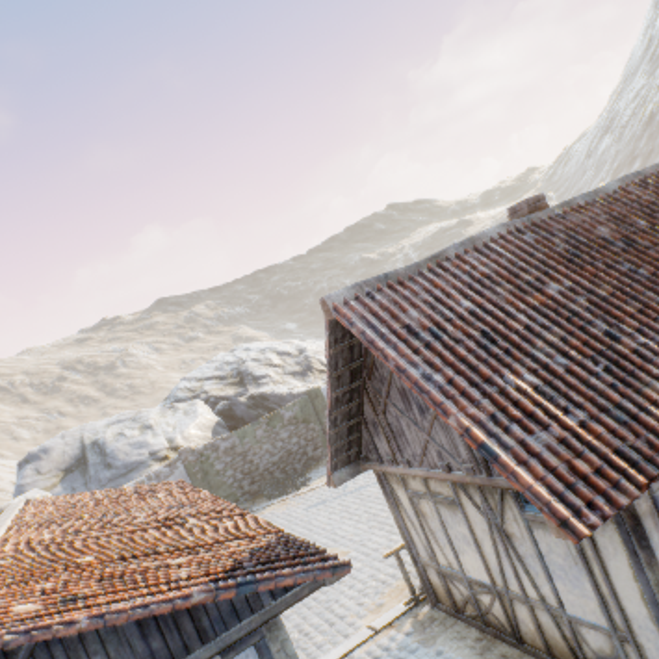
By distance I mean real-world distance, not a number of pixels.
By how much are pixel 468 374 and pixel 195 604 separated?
3.92 metres

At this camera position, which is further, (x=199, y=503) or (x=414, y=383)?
(x=199, y=503)

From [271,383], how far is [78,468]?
11229 mm

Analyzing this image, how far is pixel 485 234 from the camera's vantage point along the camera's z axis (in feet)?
30.6

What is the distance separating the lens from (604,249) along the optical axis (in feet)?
30.0

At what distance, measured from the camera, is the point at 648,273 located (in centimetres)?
865

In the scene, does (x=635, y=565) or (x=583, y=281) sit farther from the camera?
(x=583, y=281)

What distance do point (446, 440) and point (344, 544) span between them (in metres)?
9.21

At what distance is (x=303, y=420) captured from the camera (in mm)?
27429

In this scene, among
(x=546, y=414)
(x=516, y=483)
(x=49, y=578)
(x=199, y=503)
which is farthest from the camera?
(x=199, y=503)

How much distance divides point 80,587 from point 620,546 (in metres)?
6.01

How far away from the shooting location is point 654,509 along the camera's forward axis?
19.7ft

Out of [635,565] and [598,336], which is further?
[598,336]

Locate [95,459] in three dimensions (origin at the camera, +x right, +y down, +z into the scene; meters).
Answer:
(-10.59, 5.90, 27.03)

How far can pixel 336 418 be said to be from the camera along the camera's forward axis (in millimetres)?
9836

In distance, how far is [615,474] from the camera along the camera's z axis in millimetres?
5937

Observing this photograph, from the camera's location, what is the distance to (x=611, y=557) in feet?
21.4

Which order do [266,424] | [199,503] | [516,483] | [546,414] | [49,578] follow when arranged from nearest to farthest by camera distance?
1. [516,483]
2. [546,414]
3. [49,578]
4. [199,503]
5. [266,424]

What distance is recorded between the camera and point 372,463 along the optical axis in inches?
414

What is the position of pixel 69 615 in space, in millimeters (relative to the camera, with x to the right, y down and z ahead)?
(-2551, 2813, 5853)

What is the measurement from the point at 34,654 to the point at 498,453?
490 cm

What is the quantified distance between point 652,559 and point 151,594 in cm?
521

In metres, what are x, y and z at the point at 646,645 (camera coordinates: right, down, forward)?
(3.54, 3.51, 6.56)
